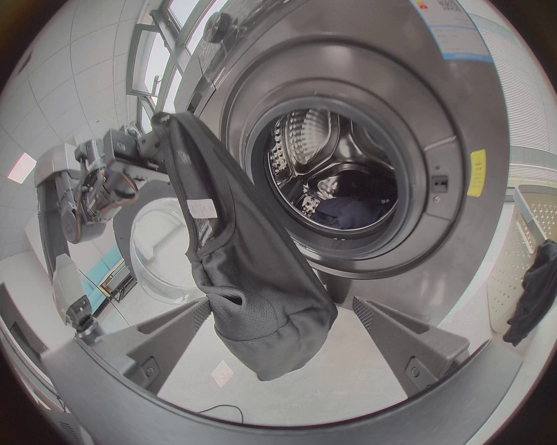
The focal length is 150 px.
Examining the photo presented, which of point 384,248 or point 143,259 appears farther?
point 143,259

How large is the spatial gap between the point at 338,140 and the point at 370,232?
0.30m

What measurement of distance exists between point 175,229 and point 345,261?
0.41 meters

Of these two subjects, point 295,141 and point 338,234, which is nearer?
point 338,234

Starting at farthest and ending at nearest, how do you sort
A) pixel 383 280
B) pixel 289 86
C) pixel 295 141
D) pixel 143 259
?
1. pixel 295 141
2. pixel 143 259
3. pixel 383 280
4. pixel 289 86

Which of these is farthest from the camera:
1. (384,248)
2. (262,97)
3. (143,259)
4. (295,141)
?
(295,141)

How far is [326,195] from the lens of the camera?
599mm

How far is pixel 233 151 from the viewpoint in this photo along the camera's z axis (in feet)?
1.00

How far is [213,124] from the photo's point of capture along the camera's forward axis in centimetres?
27.1

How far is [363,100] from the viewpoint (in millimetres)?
123

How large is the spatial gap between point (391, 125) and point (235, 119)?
252 mm

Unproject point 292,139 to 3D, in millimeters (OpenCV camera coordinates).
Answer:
(49, -311, 520)

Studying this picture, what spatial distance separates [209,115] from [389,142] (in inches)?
12.96

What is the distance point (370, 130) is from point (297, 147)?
434mm

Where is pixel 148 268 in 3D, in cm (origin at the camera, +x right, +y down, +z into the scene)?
(-39.9, 14.3, 36.0)

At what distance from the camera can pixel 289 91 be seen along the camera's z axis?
16.2 centimetres

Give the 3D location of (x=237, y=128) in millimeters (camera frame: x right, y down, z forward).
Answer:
(-80, -181, 256)

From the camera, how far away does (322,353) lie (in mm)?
375

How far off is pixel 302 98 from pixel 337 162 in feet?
1.15

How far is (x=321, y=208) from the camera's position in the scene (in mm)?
473

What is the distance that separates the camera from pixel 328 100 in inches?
5.59

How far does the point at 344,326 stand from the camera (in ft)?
1.38

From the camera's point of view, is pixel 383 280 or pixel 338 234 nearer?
pixel 383 280
